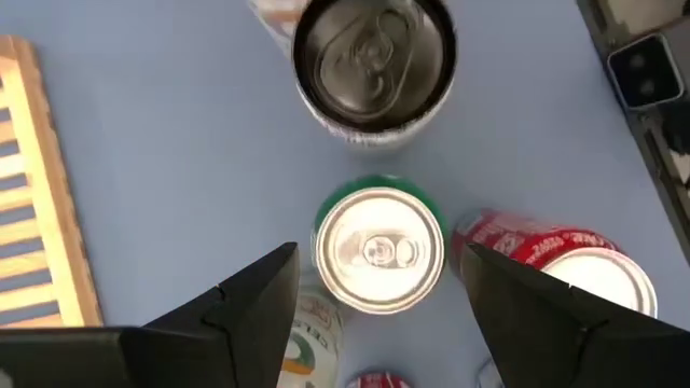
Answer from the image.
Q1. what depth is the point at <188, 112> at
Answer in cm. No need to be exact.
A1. 28

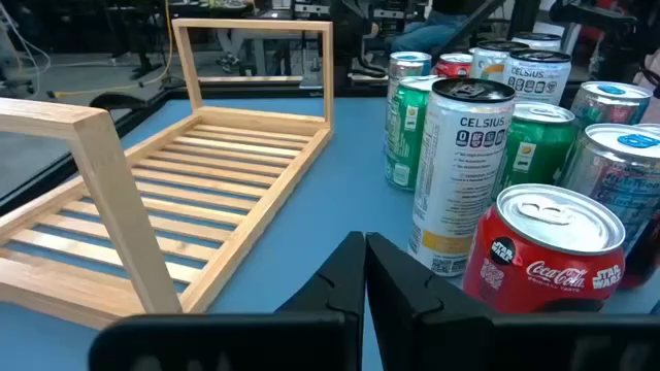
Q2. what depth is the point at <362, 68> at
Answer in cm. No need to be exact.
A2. 76

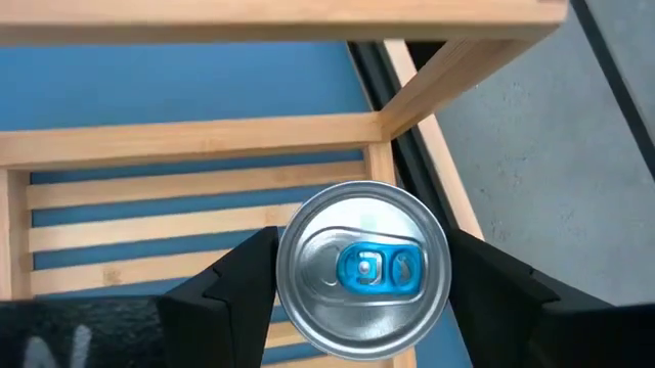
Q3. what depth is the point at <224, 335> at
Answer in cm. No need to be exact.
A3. 6

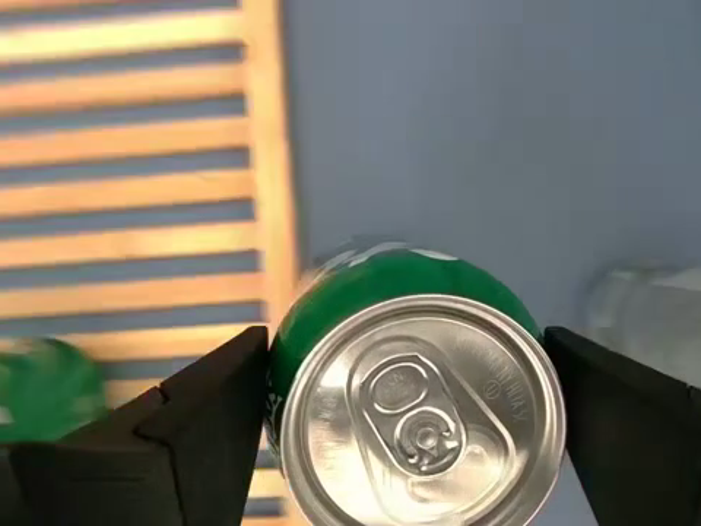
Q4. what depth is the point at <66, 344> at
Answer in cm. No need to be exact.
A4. 26

